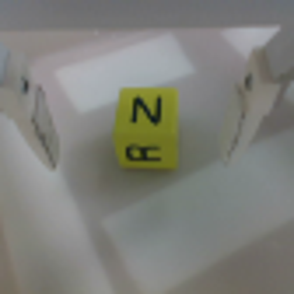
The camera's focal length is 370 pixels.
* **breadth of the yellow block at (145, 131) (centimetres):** 3.1
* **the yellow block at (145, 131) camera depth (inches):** 7.5
